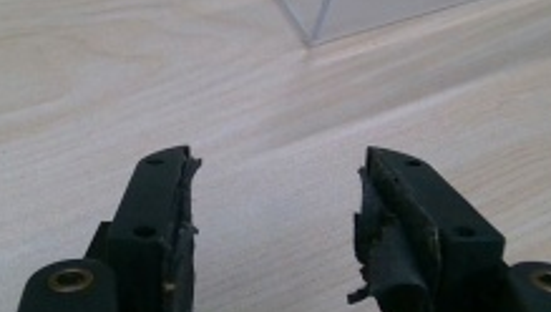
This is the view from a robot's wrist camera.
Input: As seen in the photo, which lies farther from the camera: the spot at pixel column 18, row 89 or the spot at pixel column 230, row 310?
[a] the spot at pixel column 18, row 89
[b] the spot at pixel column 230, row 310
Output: [a]
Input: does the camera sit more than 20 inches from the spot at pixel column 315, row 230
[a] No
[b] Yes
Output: [a]
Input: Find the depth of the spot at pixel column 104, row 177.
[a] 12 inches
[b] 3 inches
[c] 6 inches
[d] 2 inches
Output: [c]
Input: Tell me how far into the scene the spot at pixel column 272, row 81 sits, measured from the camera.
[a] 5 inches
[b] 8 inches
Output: [b]
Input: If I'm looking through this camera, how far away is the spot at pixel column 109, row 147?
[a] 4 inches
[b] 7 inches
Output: [b]
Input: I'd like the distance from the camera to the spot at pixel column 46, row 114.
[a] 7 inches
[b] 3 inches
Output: [a]
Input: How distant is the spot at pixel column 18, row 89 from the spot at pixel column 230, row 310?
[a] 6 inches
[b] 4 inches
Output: [b]
